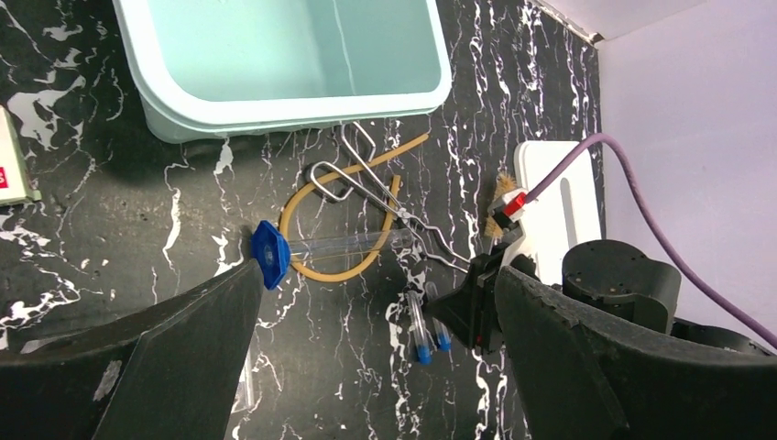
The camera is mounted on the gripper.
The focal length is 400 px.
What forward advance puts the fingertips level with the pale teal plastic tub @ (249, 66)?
About 253 millimeters, forward only.
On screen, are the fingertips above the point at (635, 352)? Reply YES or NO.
YES.
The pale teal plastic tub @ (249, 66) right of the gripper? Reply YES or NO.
NO.
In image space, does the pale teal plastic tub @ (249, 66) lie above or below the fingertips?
The pale teal plastic tub @ (249, 66) appears above the fingertips in the picture.
